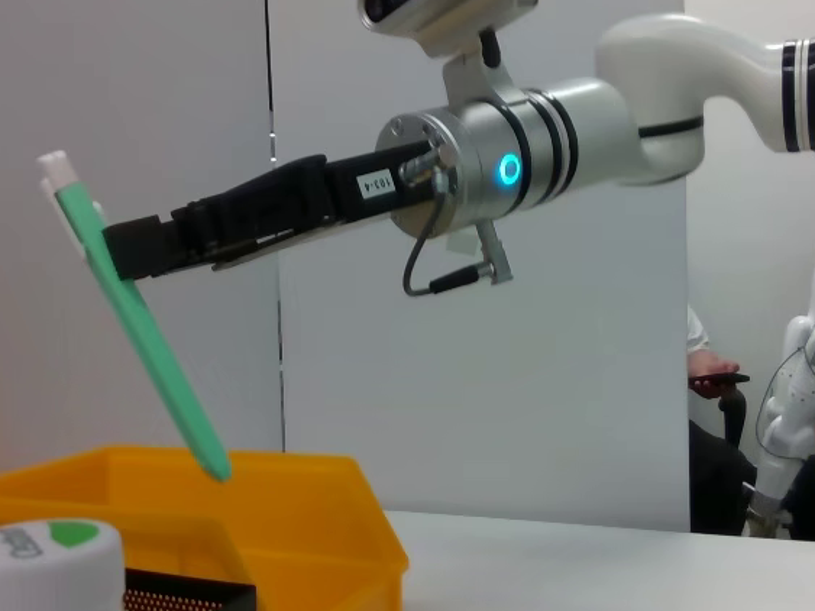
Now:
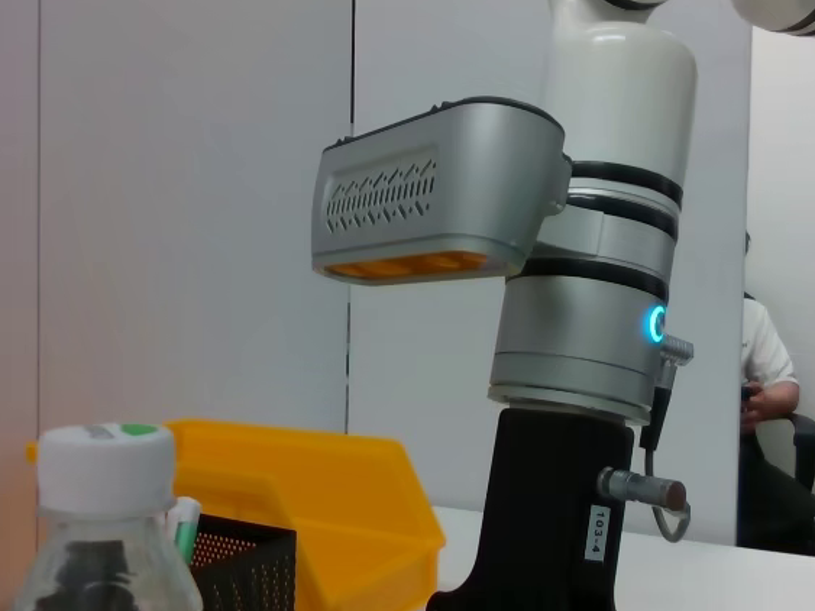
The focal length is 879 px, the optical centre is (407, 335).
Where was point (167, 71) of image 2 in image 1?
[66, 59]
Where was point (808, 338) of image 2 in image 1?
[725, 306]
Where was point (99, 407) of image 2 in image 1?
[10, 438]
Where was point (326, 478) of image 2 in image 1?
[274, 503]
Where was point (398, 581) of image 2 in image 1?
out of view
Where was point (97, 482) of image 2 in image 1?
out of view
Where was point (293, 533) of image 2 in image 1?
[252, 588]
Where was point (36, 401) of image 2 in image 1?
out of view
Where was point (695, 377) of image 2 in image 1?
[643, 362]
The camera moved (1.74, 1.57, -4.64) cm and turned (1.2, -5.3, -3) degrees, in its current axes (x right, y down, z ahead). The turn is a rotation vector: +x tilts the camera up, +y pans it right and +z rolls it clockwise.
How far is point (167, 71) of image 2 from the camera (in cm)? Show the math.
In image 1: (66, 59)
Lens distortion: small
Without the rotation = (66, 59) rotated by (-1.2, 5.3, 3) degrees = (172, 72)
Parallax in x = 172 - 167 = 5 px, too small to triangulate
Estimated depth ≈ 72.2 cm
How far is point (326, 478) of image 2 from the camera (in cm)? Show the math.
In image 1: (274, 503)
Lens distortion: small
Without the rotation = (274, 503) rotated by (-1.2, 5.3, 3) degrees = (347, 515)
Parallax in y = 515 - 478 = 37 px
Pixels from centre = 515 - 335 = 180 px
Depth = (focal length * move down - pixels from centre * move ahead) / parallax = (879 * 1.57 - 180 * (-4.64)) / 37 = (1380.03 - (-835.2)) / 37 = 2215.23 / 37 = 59.9 cm
